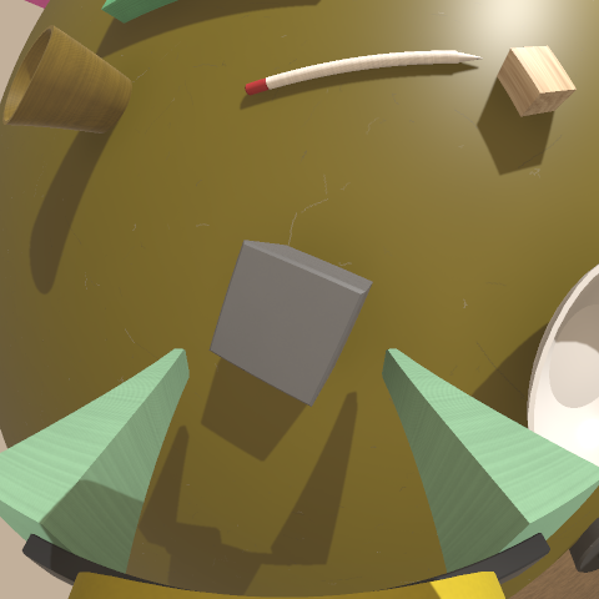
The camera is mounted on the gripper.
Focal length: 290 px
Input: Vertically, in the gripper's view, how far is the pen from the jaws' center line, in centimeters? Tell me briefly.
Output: I'd say 13.8 centimeters up.
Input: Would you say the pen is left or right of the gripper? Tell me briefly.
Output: Confirmed: right.
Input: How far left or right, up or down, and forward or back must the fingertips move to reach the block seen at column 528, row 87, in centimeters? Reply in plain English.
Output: 10.9 centimeters to the right, 12.8 centimeters up and 0.0 centimeters back in the gripper frame.
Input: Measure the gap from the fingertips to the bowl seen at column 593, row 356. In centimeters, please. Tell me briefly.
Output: About 16.3 centimeters straight-line.
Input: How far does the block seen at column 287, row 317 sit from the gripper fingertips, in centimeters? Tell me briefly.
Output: The block seen at column 287, row 317 is 2.6 centimeters away.
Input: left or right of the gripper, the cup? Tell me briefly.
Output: Looks like left.
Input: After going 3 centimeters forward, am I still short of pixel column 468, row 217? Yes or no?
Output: no
